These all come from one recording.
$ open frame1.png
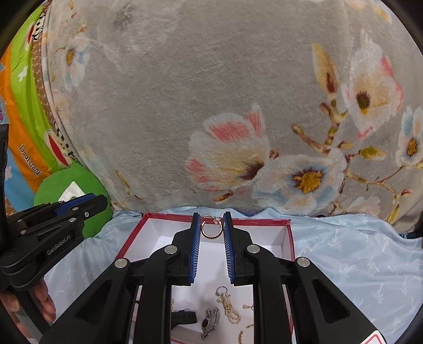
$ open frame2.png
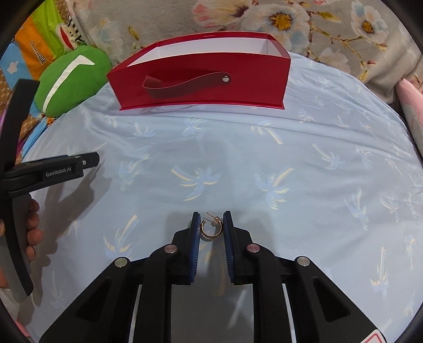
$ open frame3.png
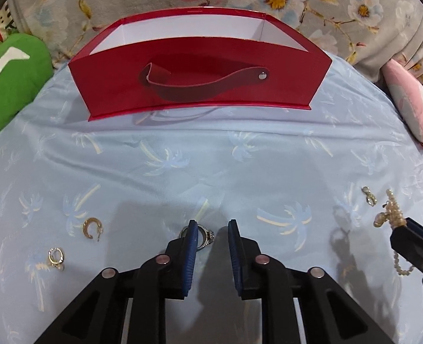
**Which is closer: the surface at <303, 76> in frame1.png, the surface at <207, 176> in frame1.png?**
The surface at <303, 76> in frame1.png.

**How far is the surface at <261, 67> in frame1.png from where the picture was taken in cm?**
19.3 cm.

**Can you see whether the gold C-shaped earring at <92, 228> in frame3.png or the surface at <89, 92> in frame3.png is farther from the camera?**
The surface at <89, 92> in frame3.png.

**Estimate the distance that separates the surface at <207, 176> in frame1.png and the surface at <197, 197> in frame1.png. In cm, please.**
8.5 cm.

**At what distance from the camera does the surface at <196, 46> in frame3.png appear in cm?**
15.2 cm.

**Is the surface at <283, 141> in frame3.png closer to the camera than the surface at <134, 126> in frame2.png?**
Yep.

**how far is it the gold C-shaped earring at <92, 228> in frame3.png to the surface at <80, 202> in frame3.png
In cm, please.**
3.1 cm.

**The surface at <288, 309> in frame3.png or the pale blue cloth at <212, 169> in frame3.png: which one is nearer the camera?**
The surface at <288, 309> in frame3.png.

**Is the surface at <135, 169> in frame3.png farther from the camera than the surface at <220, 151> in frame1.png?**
Nope.

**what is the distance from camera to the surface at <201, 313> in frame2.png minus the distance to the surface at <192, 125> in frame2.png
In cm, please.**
-13.2 cm.

